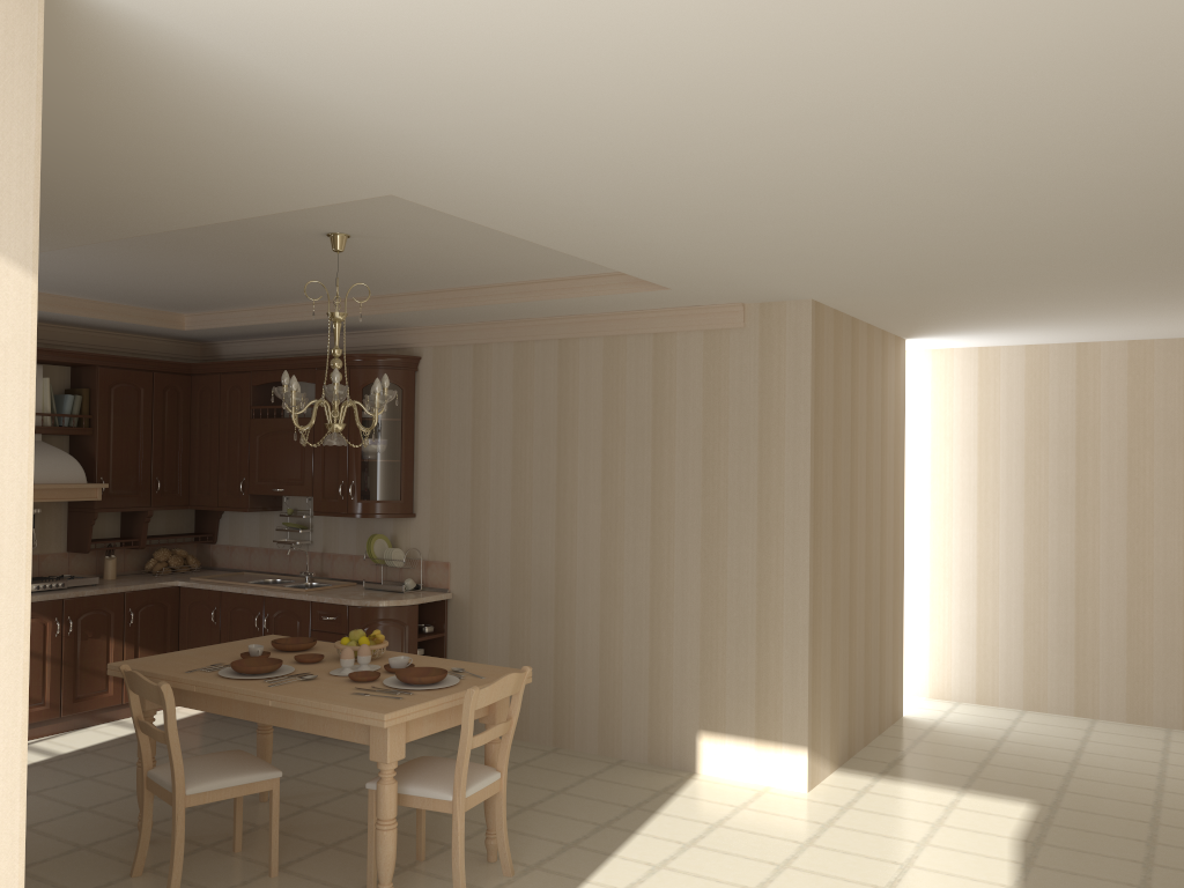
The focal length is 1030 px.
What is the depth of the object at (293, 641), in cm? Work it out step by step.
Edge pixels: (271, 643), (314, 639)
Actual size ≈ 20.0 cm
Size in pixels = √((314 - 271)² + (643 - 639)²) = 43 px
Distance = focal length · actual size / size in pixels = 1030 · 20.0 / 43 = 479.1 cm
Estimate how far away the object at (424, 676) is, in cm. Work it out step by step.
Edge pixels: (395, 673), (444, 678)
Actual size ≈ 19.5 cm
Size in pixels = √((444 - 395)² + (678 - 673)²) = 49 px
Distance = focal length · actual size / size in pixels = 1030 · 19.5 / 49 = 409.9 cm
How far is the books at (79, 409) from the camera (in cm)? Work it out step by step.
Edge pixels: (77, 389), (77, 427)
Actual size ≈ 24.6 cm
Size in pixels = 427 - 389 = 38 px
Distance = focal length · actual size / size in pixels = 1030 · 24.6 / 38 = 666.8 cm
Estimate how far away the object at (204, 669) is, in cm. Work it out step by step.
Edge pixels: (189, 672), (226, 664)
Actual size ≈ 15.9 cm
Size in pixels = √((226 - 189)² + (672 - 664)²) = 38 px
Distance = focal length · actual size / size in pixels = 1030 · 15.9 / 38 = 431.0 cm
